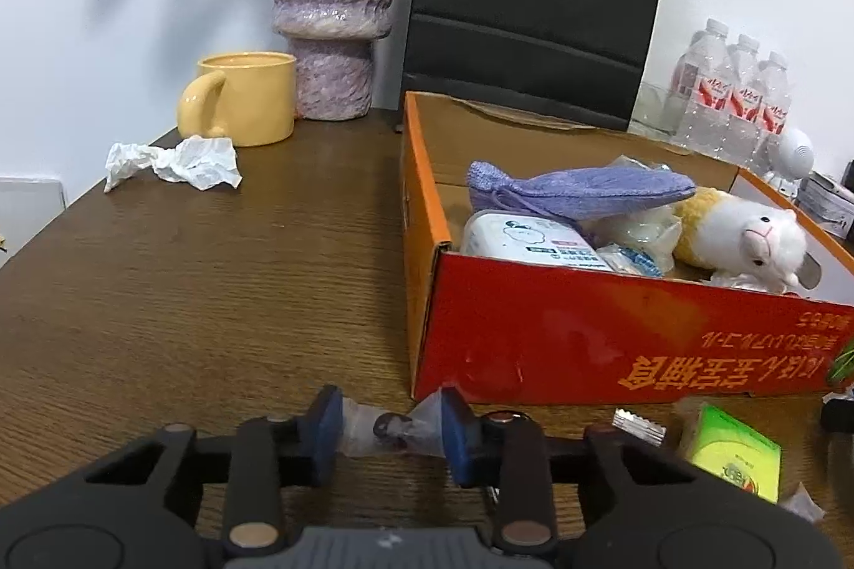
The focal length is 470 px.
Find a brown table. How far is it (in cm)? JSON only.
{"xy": [156, 304], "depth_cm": 21.4}
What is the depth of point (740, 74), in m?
0.451
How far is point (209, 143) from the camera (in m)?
0.347
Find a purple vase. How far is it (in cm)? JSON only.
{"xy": [334, 5], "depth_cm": 40.1}
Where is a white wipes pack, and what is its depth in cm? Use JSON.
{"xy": [525, 239], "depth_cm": 21.2}
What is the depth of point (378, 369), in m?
0.196
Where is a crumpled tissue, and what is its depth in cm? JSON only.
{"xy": [175, 164], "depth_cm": 31.8}
